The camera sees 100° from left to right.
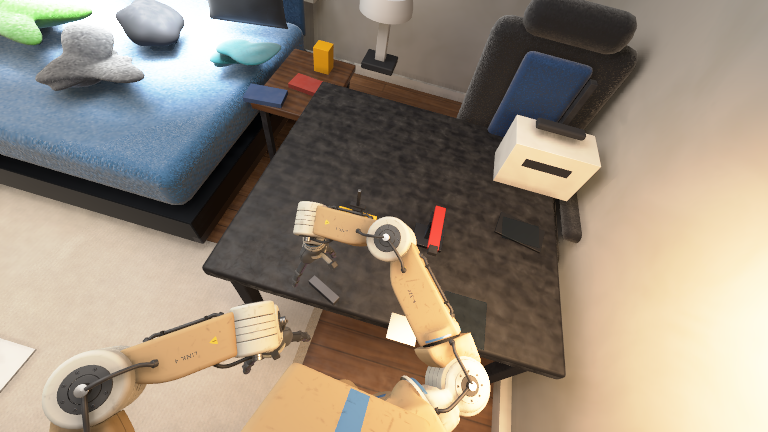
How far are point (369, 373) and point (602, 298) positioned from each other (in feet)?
3.780

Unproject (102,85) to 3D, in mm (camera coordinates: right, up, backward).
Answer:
(-1625, 754, -1872)

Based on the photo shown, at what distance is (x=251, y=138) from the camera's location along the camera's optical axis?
2163 mm

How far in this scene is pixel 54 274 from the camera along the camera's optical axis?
1.767 m

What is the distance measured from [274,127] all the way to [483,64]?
157.2 cm

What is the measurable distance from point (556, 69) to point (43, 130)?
2.485 metres

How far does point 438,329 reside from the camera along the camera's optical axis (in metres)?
0.590

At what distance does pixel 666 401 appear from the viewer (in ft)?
2.836

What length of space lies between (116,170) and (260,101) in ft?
2.615

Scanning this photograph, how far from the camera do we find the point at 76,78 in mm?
1681

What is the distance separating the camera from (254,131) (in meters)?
2.202

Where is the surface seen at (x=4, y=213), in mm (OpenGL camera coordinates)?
(-2247, 15, -1920)

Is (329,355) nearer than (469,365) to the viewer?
No

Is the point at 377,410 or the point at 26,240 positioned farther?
the point at 26,240

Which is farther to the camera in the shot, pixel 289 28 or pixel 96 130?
pixel 289 28

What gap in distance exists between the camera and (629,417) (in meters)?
0.960

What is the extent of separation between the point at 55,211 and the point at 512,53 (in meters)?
2.710

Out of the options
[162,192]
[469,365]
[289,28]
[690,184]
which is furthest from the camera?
[289,28]

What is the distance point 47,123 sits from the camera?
5.462 ft

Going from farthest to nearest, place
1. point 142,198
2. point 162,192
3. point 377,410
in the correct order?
point 142,198 → point 162,192 → point 377,410

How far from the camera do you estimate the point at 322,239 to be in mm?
835

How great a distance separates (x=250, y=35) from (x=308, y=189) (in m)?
1.694

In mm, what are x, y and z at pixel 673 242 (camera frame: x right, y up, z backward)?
(877, -80, -982)
